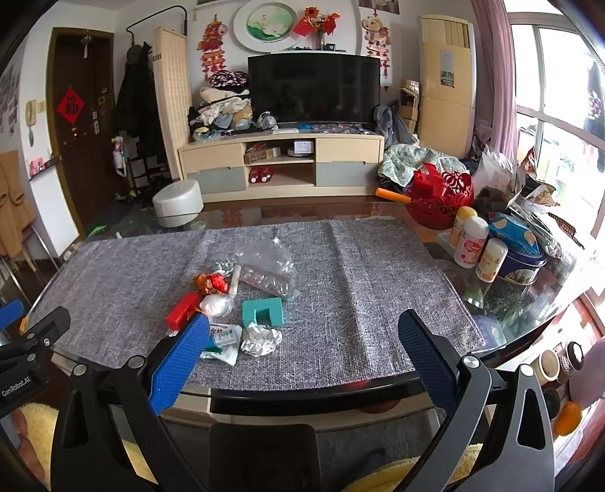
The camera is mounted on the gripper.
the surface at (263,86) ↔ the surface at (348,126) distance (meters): 0.8
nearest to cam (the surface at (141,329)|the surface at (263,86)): surface at (141,329)
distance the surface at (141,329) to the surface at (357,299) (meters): 0.4
